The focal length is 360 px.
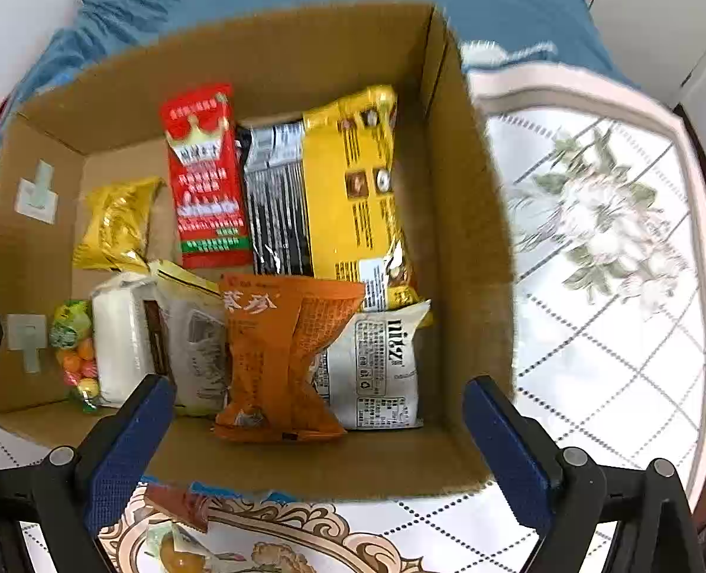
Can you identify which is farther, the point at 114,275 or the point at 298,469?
the point at 114,275

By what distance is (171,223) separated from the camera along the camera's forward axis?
257mm

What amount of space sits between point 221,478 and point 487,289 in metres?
0.145

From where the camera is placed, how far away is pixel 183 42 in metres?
0.166

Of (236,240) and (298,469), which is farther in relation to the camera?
(236,240)

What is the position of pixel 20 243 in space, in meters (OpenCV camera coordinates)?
(-0.258, -0.031, 0.198)

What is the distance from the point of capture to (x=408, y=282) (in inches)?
8.26

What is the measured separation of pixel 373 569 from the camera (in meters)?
0.207

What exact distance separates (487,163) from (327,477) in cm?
15.5

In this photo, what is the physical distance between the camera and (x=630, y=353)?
7.84 inches

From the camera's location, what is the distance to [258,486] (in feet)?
0.451

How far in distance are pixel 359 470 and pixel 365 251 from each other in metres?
0.117

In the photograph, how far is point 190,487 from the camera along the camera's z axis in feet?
0.433

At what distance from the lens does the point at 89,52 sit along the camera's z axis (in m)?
0.542

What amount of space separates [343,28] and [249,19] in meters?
0.054

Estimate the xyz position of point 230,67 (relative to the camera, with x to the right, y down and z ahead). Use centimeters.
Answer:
(-7.6, -14.0, 19.6)
